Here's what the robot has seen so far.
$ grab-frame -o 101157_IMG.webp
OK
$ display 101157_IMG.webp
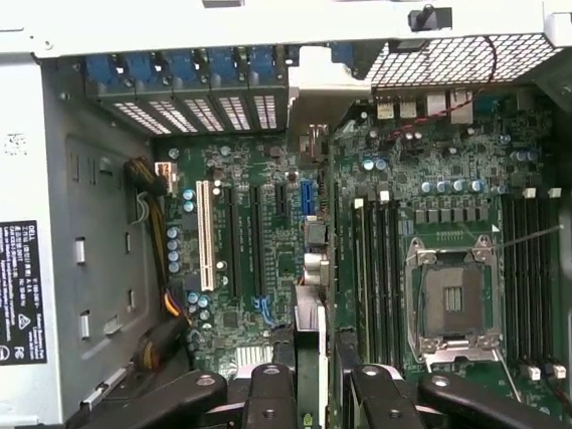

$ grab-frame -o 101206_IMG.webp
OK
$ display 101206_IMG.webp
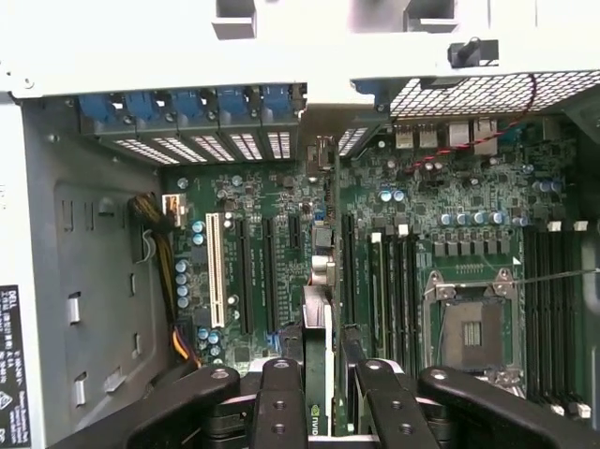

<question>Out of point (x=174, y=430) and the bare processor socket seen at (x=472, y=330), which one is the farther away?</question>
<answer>The bare processor socket seen at (x=472, y=330)</answer>
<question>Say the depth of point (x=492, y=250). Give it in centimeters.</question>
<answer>28.3 centimeters</answer>
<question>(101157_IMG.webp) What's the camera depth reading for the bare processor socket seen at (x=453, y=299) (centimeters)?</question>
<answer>31.9 centimeters</answer>
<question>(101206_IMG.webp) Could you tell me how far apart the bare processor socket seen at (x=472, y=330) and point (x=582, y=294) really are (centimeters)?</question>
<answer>9.6 centimeters</answer>
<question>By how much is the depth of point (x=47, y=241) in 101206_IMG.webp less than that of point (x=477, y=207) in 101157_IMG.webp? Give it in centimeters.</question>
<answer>16.9 centimeters</answer>
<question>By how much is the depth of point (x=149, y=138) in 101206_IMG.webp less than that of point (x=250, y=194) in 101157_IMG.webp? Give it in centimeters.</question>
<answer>12.5 centimeters</answer>
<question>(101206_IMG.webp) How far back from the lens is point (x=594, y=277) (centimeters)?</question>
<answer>28.6 centimeters</answer>
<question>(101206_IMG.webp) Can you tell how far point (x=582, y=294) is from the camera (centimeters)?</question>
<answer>29.4 centimeters</answer>
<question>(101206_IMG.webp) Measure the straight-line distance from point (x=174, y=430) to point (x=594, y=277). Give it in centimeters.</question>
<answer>33.0 centimeters</answer>
